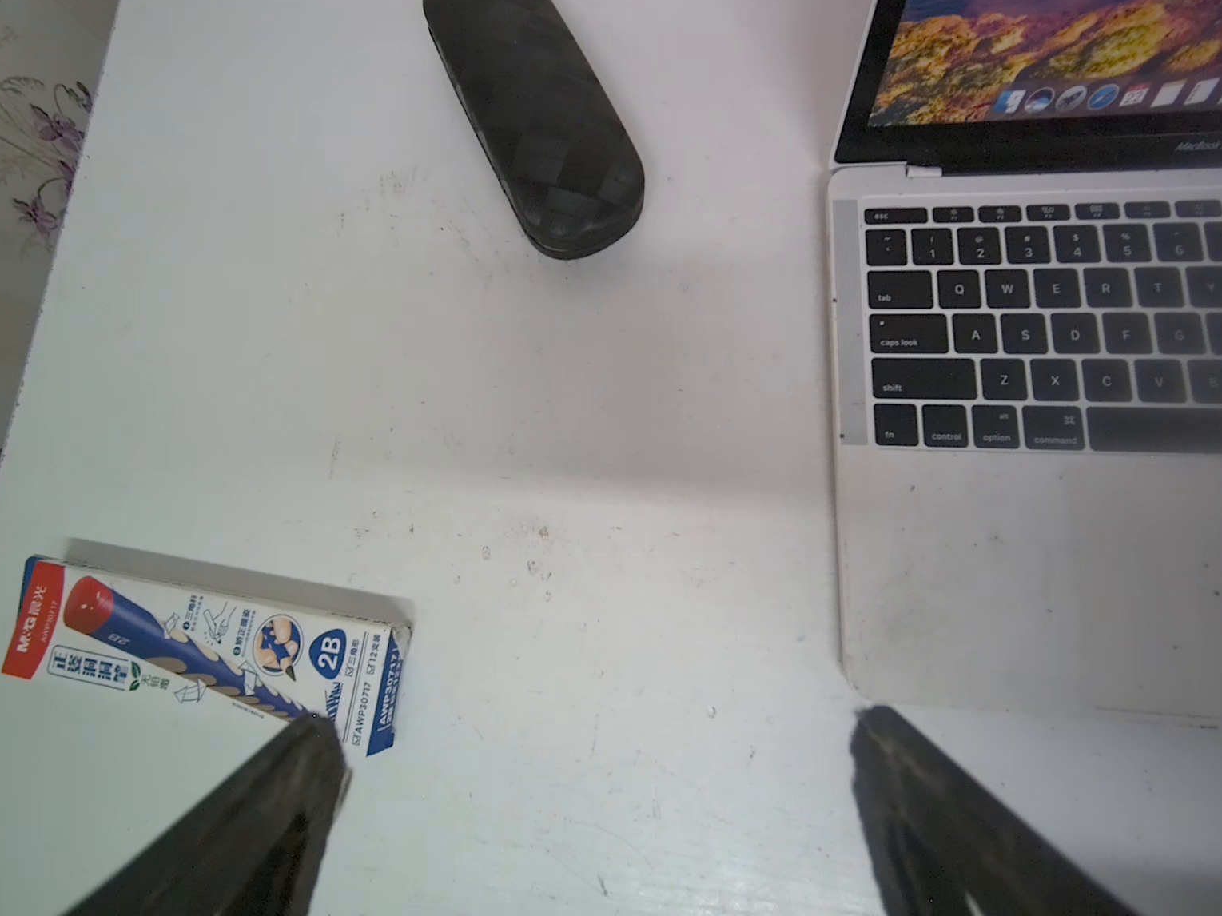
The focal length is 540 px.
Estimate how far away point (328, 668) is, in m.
0.23
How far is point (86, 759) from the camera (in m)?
0.25
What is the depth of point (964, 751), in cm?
20.5
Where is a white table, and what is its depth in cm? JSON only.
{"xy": [504, 454], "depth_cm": 25.0}
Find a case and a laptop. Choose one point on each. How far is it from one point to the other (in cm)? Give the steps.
Case: pixel (533, 107), depth ≈ 24.1 cm
Laptop: pixel (1084, 587), depth ≈ 20.6 cm
Difference in the image plane ≈ 28.7 cm
Depth difference = 24.1 − 20.6 = 3.5 cm
Distance = √(difference in the image plane² + depth difference²) = √(28.7² + 3.5²) = 28.9 cm
